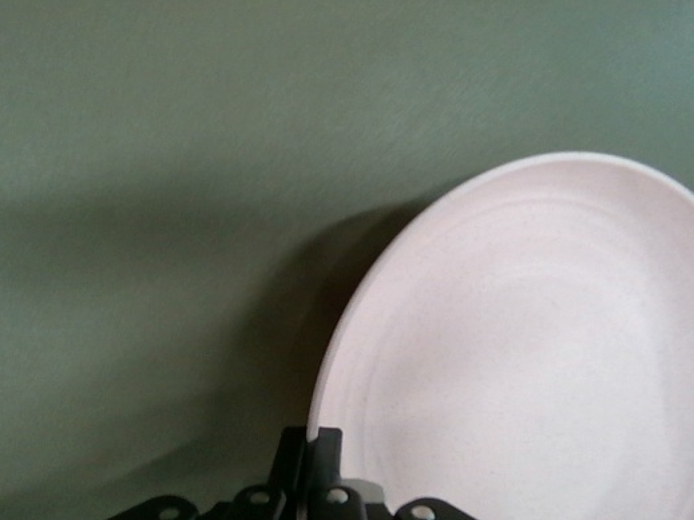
In this image, which is closer: point 253,264 or point 52,142?
Options: point 52,142 | point 253,264
Answer: point 52,142
What depth would a depth sensor at the camera report for point 663,369?
Options: 32.8 centimeters | 51.9 centimeters | 20.8 centimeters | 82.0 centimeters
Answer: 20.8 centimeters
Please determine whether point 226,444 is closer to the camera than point 645,16.
Options: Yes | No
Answer: Yes
Determine the distance from the pink plate seen at 552,370 to point 663,369.
Options: 10.3 centimeters | 7.1 centimeters | 5.0 centimeters | 14.8 centimeters
Answer: 5.0 centimeters
distance from point 445,251 to point 645,16?
Options: 28.4 centimeters | 18.1 centimeters | 44.5 centimeters
Answer: 18.1 centimeters
how far away is the pink plate seen at 552,370 from the camera in this shot
Options: 4.5 centimeters | 19.9 centimeters | 9.5 centimeters
Answer: 19.9 centimeters
is point 657,214 closer than 9.3 centimeters to the camera
Options: No | Yes
Answer: No
